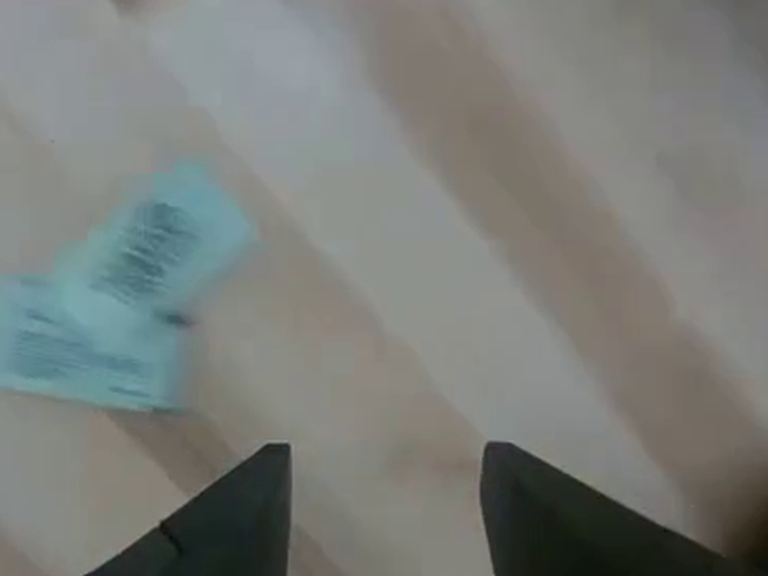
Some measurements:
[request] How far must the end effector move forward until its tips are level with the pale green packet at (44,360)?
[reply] Approximately 11.1 centimeters.
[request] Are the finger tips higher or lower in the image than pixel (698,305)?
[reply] The finger tips are lower in the image.
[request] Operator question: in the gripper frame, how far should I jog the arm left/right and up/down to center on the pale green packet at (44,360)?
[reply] It's 10.2 centimeters to the left and 2.4 centimeters down.
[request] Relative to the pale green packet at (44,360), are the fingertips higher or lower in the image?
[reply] The fingertips are lower in the image.
